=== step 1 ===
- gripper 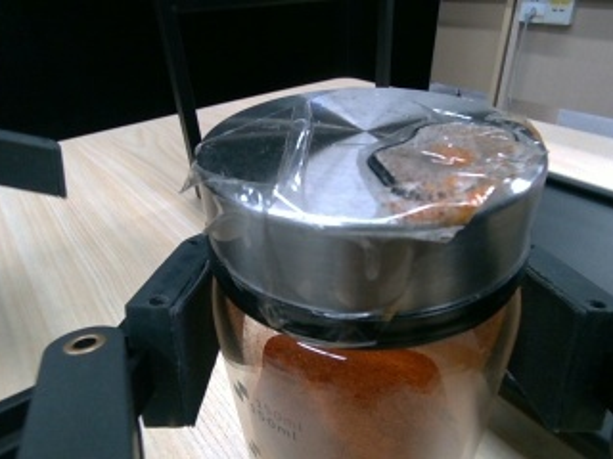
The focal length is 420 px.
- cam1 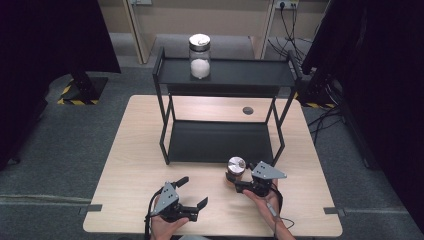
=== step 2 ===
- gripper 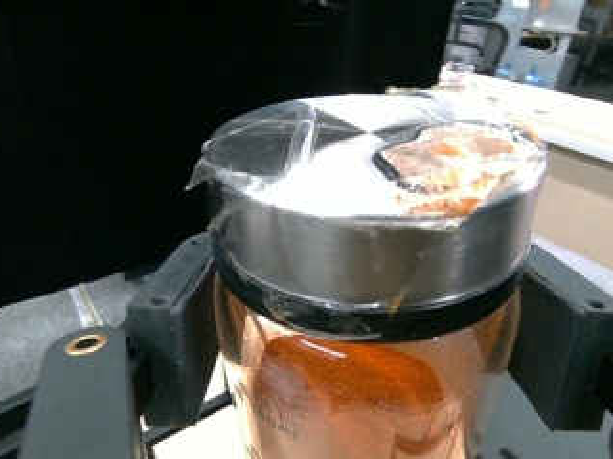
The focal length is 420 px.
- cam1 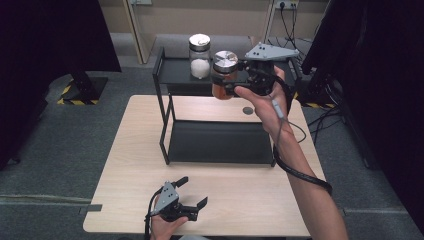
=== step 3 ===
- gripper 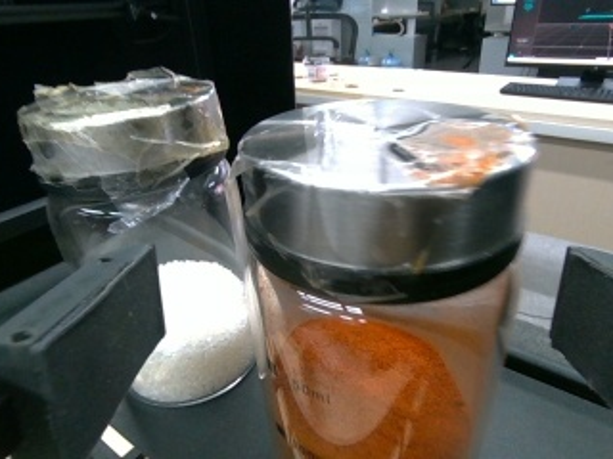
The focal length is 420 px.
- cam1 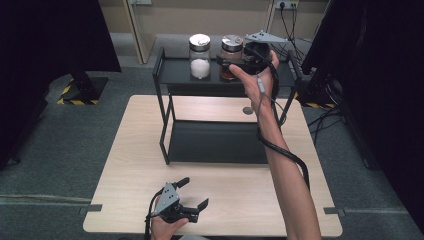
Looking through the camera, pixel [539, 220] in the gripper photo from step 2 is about 153.6 centimetres away.
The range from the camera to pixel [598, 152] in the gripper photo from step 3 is 124.0 centimetres.
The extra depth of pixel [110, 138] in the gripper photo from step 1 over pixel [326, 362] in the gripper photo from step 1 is 42.8 centimetres.
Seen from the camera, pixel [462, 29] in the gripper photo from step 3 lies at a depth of 476.1 centimetres.
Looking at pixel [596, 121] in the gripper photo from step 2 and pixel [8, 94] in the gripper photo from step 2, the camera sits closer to pixel [8, 94] in the gripper photo from step 2.
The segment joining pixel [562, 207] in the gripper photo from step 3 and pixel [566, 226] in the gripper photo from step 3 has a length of 7.1 centimetres.
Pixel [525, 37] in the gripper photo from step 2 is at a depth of 438.0 centimetres.
